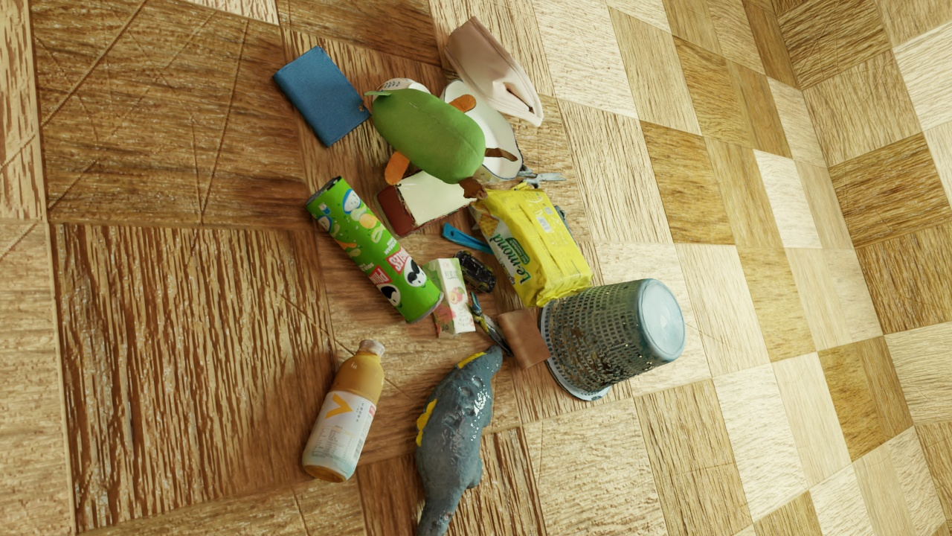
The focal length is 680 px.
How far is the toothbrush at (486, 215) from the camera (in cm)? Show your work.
Opposite edges: (501, 190), (485, 235)
Actual size across the view ≈ 8.9 cm
Size in the image = sqrt((501 - 485)^2 + (235 - 190)^2) = 48 px
Depth = focal length * actual size / size in the image = 680 * 8.9 / 48 = 126.1 cm
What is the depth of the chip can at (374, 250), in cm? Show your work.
Opposite edges: (320, 188), (429, 314)
Actual size across the view ≈ 24.3 cm
Size in the image = sqrt((429 - 320)^2 + (314 - 188)^2) = 167 px
Depth = focal length * actual size / size in the image = 680 * 24.3 / 167 = 98.9 cm
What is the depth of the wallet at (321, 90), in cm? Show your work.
Opposite edges: (295, 58), (350, 131)
Actual size across the view ≈ 13.9 cm
Size in the image = sqrt((350 - 295)^2 + (131 - 58)^2) = 91 px
Depth = focal length * actual size / size in the image = 680 * 13.9 / 91 = 103.9 cm
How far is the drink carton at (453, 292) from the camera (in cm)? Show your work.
Opposite edges: (439, 258), (456, 335)
Actual size across the view ≈ 12.5 cm
Size in the image = sqrt((456 - 439)^2 + (335 - 258)^2) = 79 px
Depth = focal length * actual size / size in the image = 680 * 12.5 / 79 = 107.6 cm
